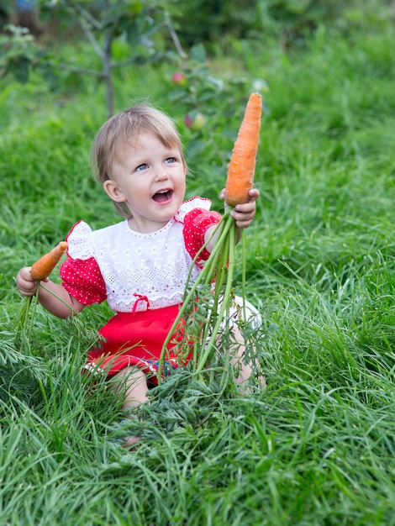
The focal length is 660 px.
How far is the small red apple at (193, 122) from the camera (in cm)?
358.2
